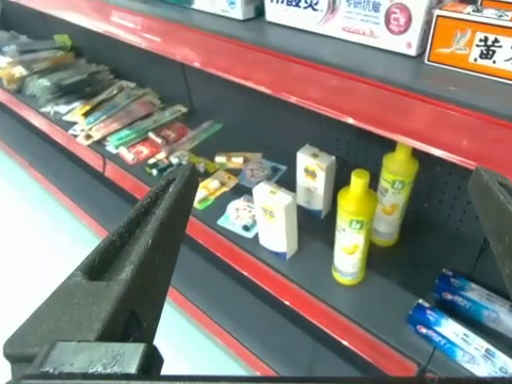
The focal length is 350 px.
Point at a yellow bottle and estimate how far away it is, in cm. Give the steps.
Pixel: (356, 197)
Edges: (336, 225), (370, 228)
Span in pixels = √((370 - 336)² + (228 - 225)²) = 34 px
Real span ≈ 5.1 cm
Distance from the camera = focal length · real span / span in pixels = 350 · 5.1 / 34 = 52.5 cm
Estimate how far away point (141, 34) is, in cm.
46.3
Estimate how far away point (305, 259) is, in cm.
66.3
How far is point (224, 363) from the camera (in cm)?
96.3
